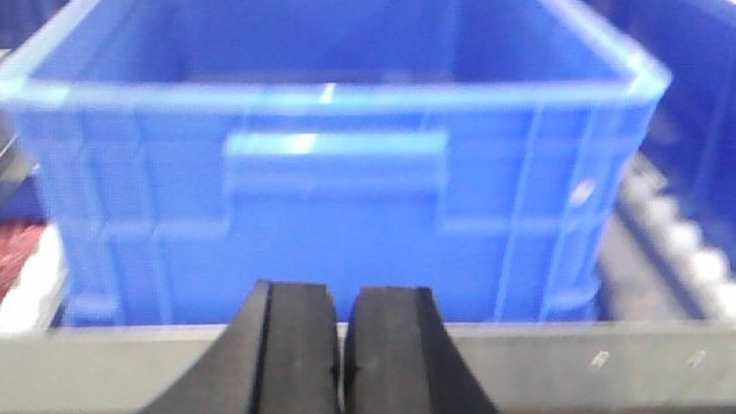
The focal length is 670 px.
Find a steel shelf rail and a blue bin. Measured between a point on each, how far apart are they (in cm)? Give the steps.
Steel shelf rail: at (609, 368), depth ~ 38.2 cm
Blue bin: at (325, 159), depth ~ 31.7 cm
Offset in the image plane ~ 19.8 cm
Depth offset = 38.2 - 31.7 = 6.5 cm
Total distance = sqrt(offset in the image plane**2 + depth offset**2) = sqrt(19.8**2 + 6.5**2) = 20.8 cm
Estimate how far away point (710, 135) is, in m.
0.48
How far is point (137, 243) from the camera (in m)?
0.36
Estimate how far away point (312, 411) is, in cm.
8.7
